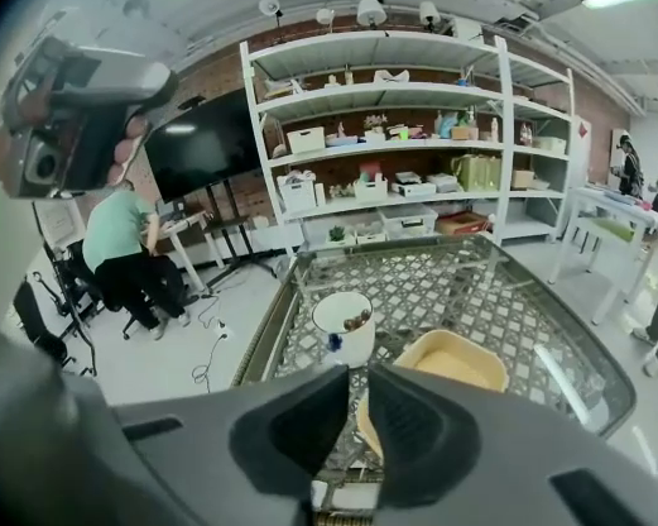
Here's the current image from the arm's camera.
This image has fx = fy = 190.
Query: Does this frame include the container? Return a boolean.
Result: true
